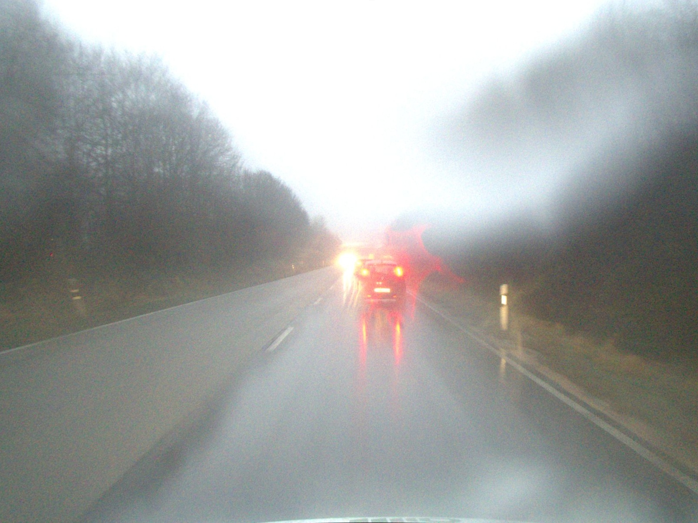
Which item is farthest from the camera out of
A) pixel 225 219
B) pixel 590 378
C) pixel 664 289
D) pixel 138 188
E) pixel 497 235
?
pixel 225 219

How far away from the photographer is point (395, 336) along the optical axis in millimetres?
23003

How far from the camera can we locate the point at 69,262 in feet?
80.0

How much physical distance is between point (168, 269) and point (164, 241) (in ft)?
4.60

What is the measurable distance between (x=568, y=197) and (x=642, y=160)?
1053 centimetres

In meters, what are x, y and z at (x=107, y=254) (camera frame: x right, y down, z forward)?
(-8.85, -0.23, 26.14)

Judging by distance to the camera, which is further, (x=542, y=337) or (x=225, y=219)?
(x=225, y=219)

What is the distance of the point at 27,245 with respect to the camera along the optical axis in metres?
22.0

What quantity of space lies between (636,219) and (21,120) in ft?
62.1

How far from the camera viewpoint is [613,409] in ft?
24.7

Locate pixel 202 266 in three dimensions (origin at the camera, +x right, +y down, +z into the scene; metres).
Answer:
(-8.73, 0.30, 42.37)

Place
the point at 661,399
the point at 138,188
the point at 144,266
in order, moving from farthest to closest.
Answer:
the point at 138,188, the point at 144,266, the point at 661,399

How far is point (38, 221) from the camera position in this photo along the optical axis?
2193 centimetres

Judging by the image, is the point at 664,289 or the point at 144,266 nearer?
the point at 664,289

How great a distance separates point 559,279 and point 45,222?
17705 millimetres

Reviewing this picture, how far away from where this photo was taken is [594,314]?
2146cm

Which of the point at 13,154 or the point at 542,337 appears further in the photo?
the point at 13,154

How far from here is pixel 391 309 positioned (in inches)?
904

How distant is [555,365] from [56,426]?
695cm

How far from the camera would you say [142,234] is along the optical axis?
31684mm

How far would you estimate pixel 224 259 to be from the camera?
158ft

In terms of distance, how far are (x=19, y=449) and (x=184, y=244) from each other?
3405cm

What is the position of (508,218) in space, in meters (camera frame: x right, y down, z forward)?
(8.23, -2.14, 36.22)
